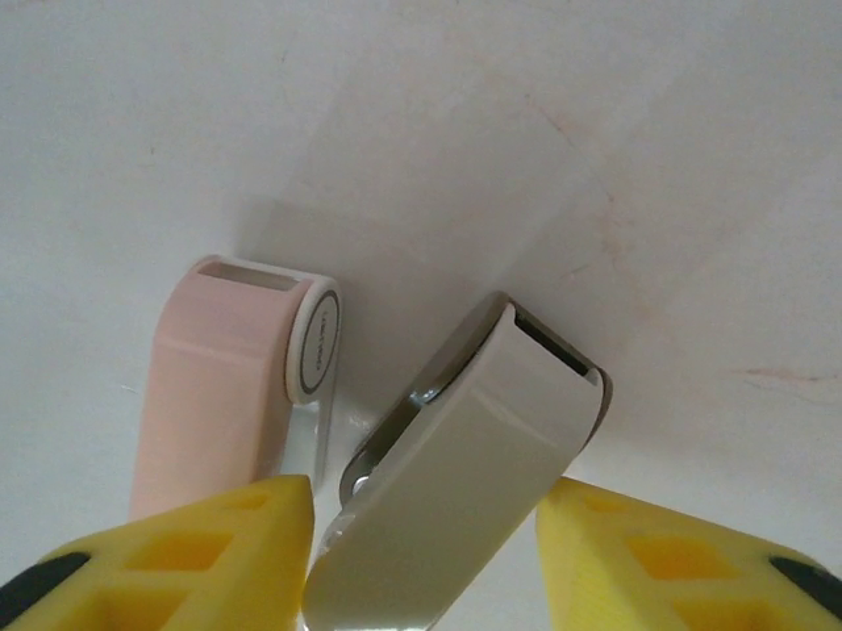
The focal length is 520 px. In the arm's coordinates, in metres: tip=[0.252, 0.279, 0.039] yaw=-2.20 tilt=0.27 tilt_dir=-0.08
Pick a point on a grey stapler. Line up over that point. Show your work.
Grey stapler: at (462, 488)
Going straight down, the gripper lands at: (425, 500)
Gap right in the image ≈ 0.007 m
Gap up in the image ≈ 0.009 m
Image right, in the arm's axes = (cos(yaw), sin(yaw)) = (cos(-2.20), sin(-2.20)) = (-0.589, -0.808)
Image up, in the arm's axes = (-sin(yaw), cos(yaw)) = (0.808, -0.589)
Move = gap right × image right + gap up × image up = 0.007 × (-0.589, -0.808) + 0.009 × (0.808, -0.589) = (0.003, -0.011) m
Target = tip + move = (0.252, 0.279) + (0.003, -0.011) = (0.255, 0.268) m
Length of the move = √(0.003² + (-0.011)²) = 0.011 m
Already lined up (within 0.02 m)? 0.011 < 0.02, so yes
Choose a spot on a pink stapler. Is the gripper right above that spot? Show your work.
Pink stapler: at (216, 395)
Going straight down, the gripper lands at: (425, 500)
Gap right in the image ≈ -0.035 m
Gap up in the image ≈ 0.020 m
Image right, in the arm's axes = (cos(yaw), sin(yaw)) = (cos(-2.20), sin(-2.20)) = (-0.589, -0.808)
Image up, in the arm's axes = (-sin(yaw), cos(yaw)) = (0.808, -0.589)
Move = gap right × image right + gap up × image up = -0.035 × (-0.589, -0.808) + 0.020 × (0.808, -0.589) = (0.037, 0.017) m
Target = tip + move = (0.252, 0.279) + (0.037, 0.017) = (0.289, 0.296) m
Length of the move = √(0.037² + 0.017²) = 0.041 m
Lined up (within 0.02 m)? 0.041 ≥ 0.02, so no
